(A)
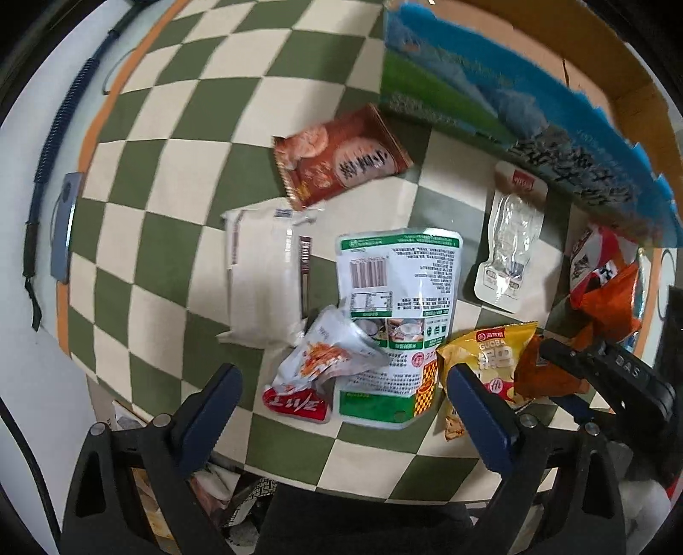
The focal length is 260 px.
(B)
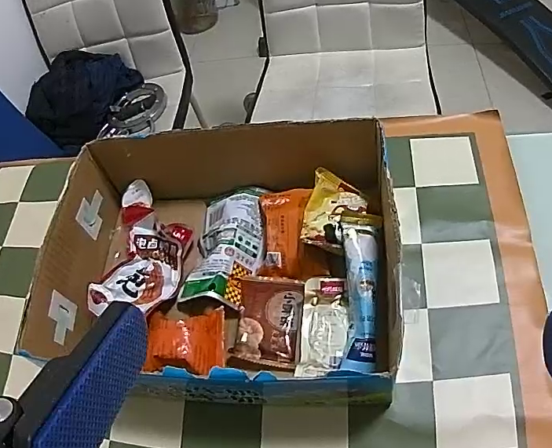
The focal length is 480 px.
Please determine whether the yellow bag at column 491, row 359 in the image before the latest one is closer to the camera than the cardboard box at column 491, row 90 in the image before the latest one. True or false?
false
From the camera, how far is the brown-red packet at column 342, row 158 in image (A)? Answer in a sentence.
The camera's distance to the brown-red packet at column 342, row 158 in image (A) comes out to 16.8 cm.
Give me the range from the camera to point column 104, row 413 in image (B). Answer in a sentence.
Along the camera's viewing axis, point column 104, row 413 in image (B) is 9.1 cm out.
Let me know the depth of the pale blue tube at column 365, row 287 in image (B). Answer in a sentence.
In camera coordinates, the pale blue tube at column 365, row 287 in image (B) has a depth of 41.4 cm.
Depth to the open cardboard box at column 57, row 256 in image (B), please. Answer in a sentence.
Along the camera's viewing axis, the open cardboard box at column 57, row 256 in image (B) is 45.5 cm out.
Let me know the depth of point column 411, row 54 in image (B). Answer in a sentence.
Measured from the camera, point column 411, row 54 in image (B) is 105.7 cm away.
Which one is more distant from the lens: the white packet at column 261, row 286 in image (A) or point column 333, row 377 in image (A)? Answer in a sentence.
Depth comparison of the white packet at column 261, row 286 in image (A) and point column 333, row 377 in image (A): the farther is point column 333, row 377 in image (A).
